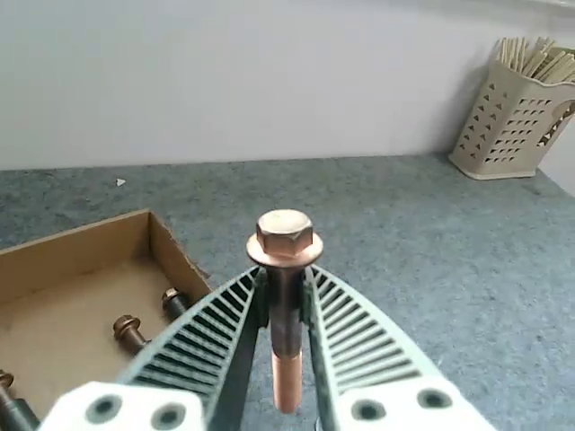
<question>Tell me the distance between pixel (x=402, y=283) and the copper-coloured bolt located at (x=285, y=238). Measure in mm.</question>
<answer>338 mm</answer>
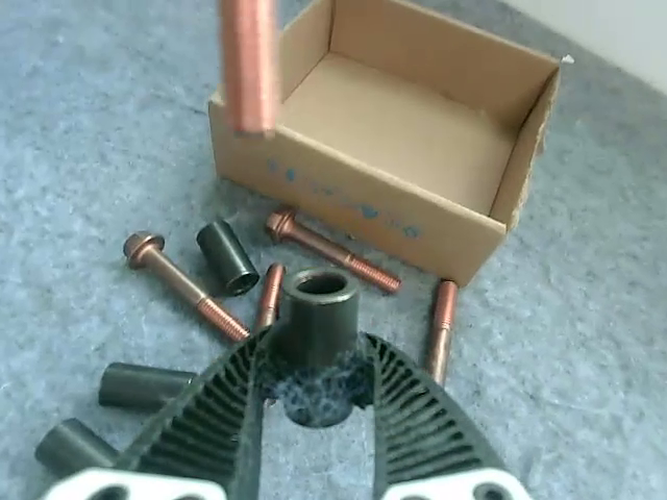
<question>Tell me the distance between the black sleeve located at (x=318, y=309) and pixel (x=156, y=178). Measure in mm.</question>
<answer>198 mm</answer>
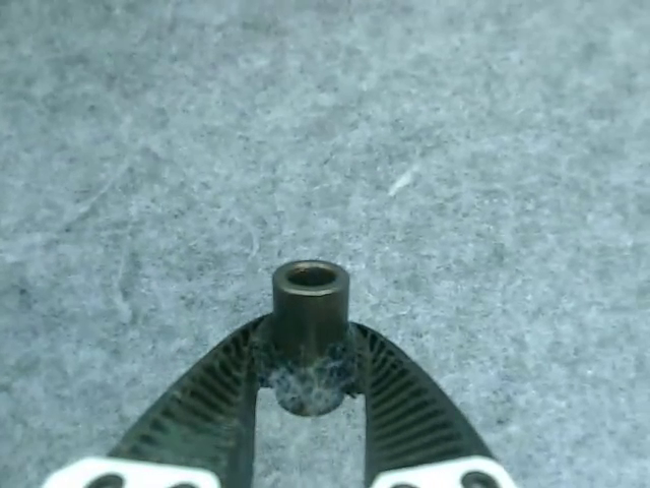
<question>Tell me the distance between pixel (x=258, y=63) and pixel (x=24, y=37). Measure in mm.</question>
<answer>89 mm</answer>
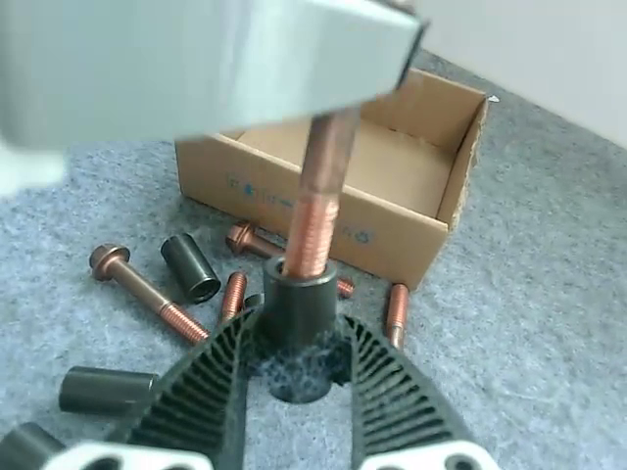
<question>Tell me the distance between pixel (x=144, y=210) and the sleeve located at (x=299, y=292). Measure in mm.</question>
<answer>193 mm</answer>
